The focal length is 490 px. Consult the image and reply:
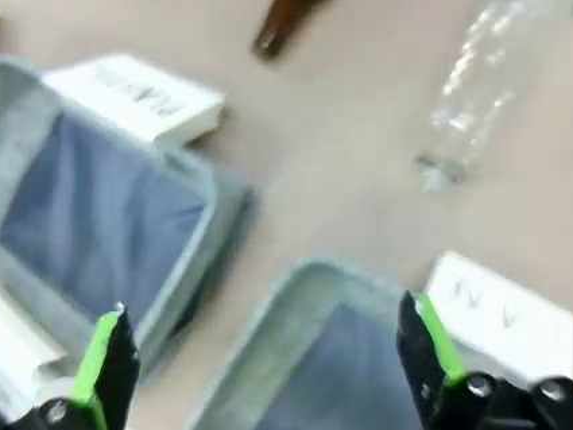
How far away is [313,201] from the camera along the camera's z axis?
0.432 m

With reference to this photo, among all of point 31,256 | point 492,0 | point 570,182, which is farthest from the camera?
point 31,256

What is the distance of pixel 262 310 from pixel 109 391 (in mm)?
213

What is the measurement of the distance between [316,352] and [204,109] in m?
0.225

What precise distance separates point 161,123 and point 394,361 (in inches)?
10.69

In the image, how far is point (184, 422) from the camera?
42.6cm

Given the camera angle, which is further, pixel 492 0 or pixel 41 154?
pixel 41 154

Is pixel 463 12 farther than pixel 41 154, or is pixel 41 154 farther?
pixel 41 154

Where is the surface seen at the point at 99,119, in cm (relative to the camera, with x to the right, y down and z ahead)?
(-14.8, -7.6, 36.6)

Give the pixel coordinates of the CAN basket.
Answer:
(268,343)

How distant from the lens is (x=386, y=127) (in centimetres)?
42.9

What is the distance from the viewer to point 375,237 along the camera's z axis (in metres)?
0.418

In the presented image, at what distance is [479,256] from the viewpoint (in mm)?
400

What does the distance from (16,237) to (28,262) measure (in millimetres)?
32

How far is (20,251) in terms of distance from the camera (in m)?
0.470

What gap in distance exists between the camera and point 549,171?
0.399 metres

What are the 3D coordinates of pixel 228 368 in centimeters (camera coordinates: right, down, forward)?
(-3.9, 10.6, 32.5)

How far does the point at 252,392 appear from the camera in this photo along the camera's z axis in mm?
392
